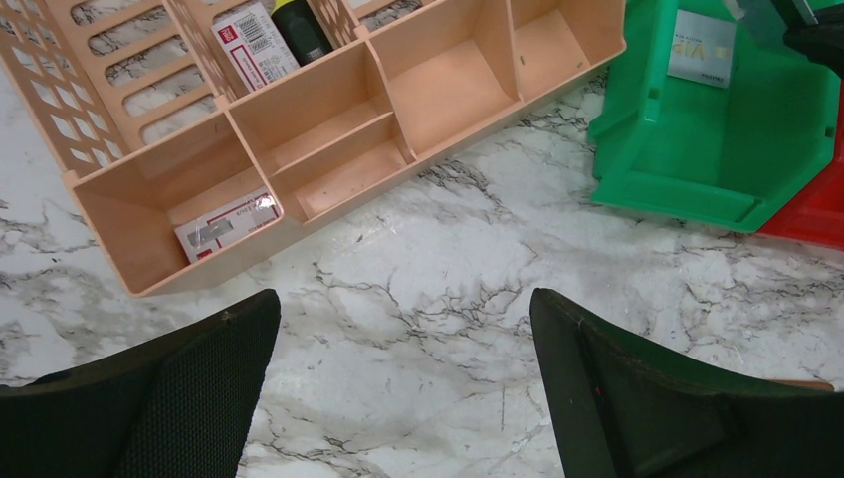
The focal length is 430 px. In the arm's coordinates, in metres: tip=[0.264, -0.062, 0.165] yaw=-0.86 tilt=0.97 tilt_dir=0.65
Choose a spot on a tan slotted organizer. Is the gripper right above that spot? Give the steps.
Tan slotted organizer: at (329, 119)
Going straight down, the gripper lands at: (394, 290)
Offset right in the picture ≈ -0.044 m
Offset up in the picture ≈ 0.116 m
Picture right, in the arm's axes = (cos(yaw), sin(yaw)) = (cos(-0.86), sin(-0.86)) = (0.652, -0.758)
Picture up, in the arm's axes = (-sin(yaw), cos(yaw)) = (0.758, 0.652)
Move = offset right · picture right + offset up · picture up = -0.044 · (0.652, -0.758) + 0.116 · (0.758, 0.652) = (0.059, 0.109) m
Goal = tip + move = (0.264, -0.062) + (0.059, 0.109) = (0.323, 0.047) m
Distance to move = √(0.059² + 0.109²) = 0.124 m
Lined up (within 0.02 m)? 0.124 ≥ 0.02, so no
